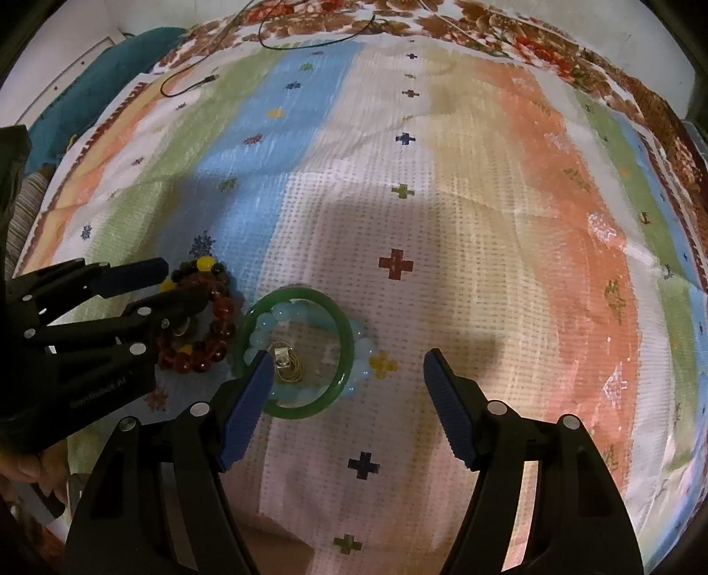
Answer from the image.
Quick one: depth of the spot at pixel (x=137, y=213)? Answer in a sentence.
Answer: The estimated depth of the spot at pixel (x=137, y=213) from the camera is 19.8 cm.
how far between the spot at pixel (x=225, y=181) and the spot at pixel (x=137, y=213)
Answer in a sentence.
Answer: In the real scene, the spot at pixel (x=225, y=181) and the spot at pixel (x=137, y=213) are separated by 10.5 cm, point to point.
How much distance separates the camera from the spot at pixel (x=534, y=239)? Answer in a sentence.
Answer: Relative to the camera, the spot at pixel (x=534, y=239) sits at a depth of 16.4 cm.
